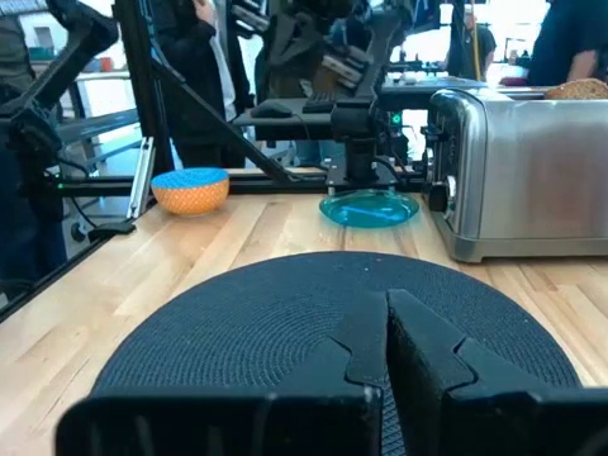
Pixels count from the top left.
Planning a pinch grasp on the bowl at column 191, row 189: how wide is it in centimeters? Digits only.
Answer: 11.3
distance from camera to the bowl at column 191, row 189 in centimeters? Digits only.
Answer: 62.8
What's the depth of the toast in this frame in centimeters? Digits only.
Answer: 47.7
